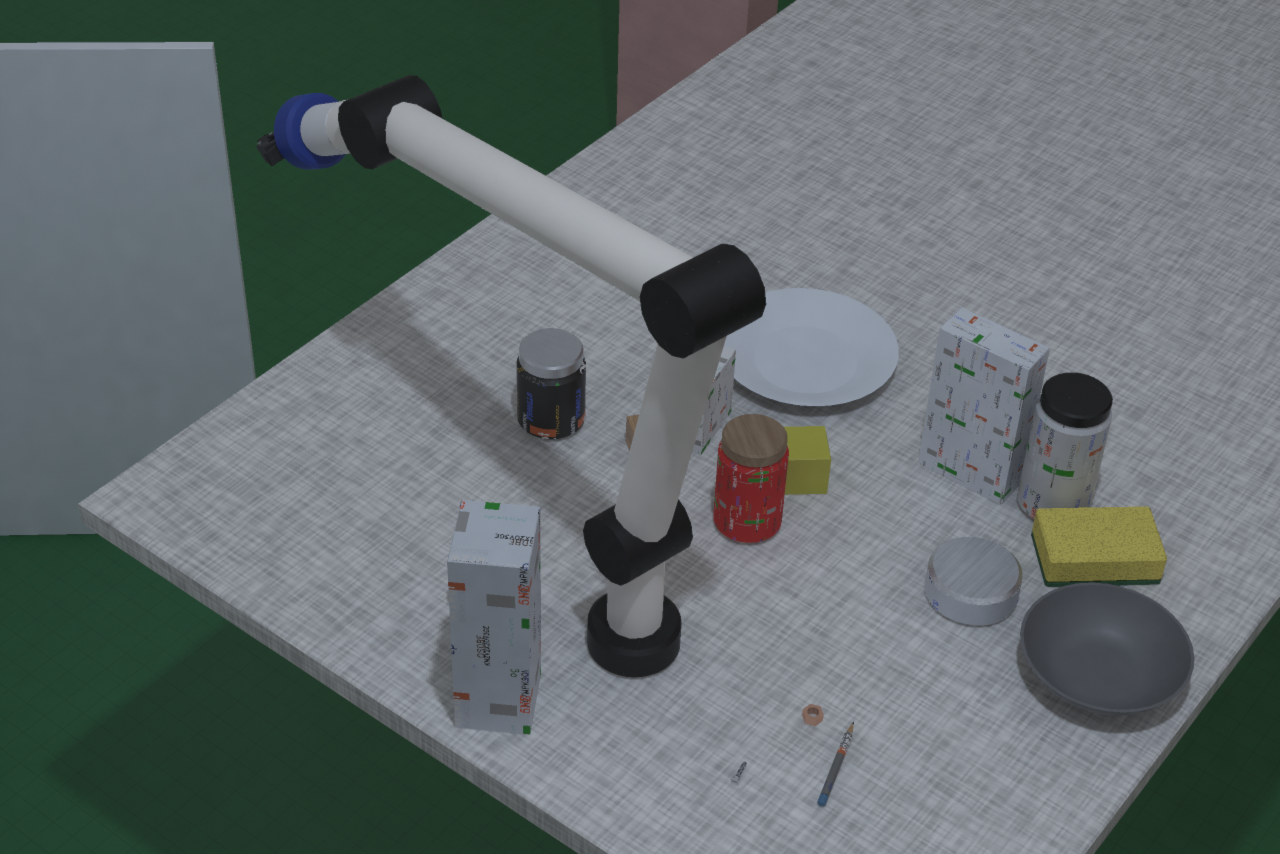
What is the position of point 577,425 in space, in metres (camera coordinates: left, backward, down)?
(0.061, -2.037, -0.001)

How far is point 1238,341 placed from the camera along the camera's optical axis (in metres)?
2.182

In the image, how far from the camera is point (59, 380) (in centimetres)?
271.8

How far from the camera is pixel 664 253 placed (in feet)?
5.045

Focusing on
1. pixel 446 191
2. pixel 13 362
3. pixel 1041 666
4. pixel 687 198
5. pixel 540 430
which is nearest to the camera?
pixel 1041 666

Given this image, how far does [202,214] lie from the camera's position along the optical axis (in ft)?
8.373

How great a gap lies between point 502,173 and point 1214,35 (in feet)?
4.274

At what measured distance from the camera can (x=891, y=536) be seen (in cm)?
195.5

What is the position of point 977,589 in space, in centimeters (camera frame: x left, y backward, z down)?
(-30.0, -185.9, 14.5)

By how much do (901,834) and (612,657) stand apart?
0.290m

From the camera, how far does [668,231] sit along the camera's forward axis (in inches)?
90.36

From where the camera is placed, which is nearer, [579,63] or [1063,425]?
[1063,425]

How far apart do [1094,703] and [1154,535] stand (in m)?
0.195

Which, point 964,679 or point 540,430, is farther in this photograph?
point 540,430

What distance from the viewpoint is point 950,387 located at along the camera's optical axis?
6.389 feet

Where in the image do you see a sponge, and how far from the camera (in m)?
(1098, 546), 1.904 m

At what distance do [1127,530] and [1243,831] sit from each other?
2.746 feet

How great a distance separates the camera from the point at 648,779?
1.736 metres
